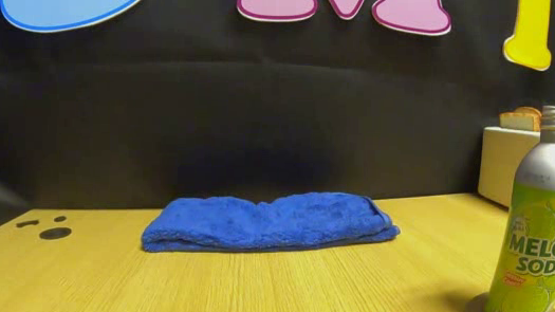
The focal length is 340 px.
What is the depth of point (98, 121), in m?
0.53
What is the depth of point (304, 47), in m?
0.51
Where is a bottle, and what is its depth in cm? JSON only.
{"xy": [551, 189], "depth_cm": 16.8}
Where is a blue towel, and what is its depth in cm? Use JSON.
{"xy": [326, 219], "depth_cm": 46.2}
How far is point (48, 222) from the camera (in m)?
0.53
